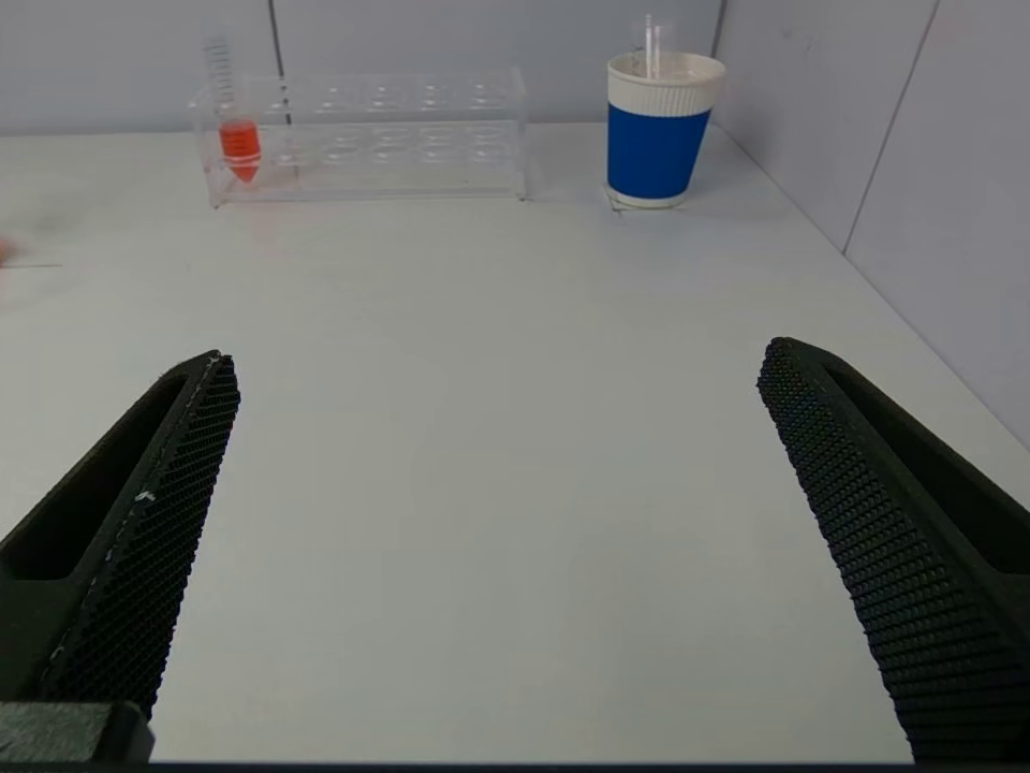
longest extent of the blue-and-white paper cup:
108 millimetres
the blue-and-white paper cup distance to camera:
451 millimetres
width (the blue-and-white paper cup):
64 millimetres
